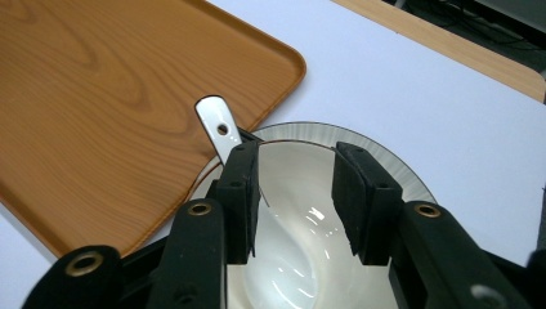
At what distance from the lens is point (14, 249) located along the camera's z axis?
0.184m

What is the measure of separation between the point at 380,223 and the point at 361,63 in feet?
0.896

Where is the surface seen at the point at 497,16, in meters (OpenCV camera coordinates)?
(1.088, -0.668, 1.344)

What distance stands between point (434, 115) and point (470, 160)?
55 millimetres

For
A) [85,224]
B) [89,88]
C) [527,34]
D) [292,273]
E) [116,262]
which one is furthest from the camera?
[527,34]

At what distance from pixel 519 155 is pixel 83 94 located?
1.360ft

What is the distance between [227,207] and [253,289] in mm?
102

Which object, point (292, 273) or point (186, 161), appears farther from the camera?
point (186, 161)

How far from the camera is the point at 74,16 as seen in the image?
0.986 feet

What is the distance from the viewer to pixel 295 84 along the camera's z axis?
272 millimetres

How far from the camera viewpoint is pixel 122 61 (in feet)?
0.902

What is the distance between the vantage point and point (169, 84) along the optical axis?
265mm

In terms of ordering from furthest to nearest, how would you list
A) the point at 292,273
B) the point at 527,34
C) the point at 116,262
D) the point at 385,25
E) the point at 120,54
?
the point at 527,34 > the point at 385,25 > the point at 120,54 > the point at 292,273 > the point at 116,262

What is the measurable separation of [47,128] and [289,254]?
0.222 metres

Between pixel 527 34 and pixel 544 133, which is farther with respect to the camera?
pixel 527 34

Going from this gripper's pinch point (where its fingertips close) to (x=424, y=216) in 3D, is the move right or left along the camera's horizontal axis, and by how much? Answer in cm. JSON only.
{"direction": "right", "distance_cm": 2.7}

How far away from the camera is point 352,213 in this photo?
0.277ft

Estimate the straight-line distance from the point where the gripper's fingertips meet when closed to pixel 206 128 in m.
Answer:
0.058

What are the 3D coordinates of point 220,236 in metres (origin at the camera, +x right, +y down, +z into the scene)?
(-0.011, 0.018, 0.061)

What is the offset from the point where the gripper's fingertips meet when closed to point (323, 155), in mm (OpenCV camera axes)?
(21, -6, 50)

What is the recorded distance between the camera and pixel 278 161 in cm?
16.5

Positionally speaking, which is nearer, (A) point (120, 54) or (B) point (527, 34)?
(A) point (120, 54)

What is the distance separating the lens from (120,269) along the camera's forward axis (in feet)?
0.191

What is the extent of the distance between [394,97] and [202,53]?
0.205 m

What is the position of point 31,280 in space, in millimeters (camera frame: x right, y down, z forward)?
(-153, 80, 177)

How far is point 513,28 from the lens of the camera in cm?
136.1

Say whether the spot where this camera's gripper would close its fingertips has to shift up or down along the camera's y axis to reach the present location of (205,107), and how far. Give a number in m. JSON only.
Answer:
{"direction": "up", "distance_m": 0.031}
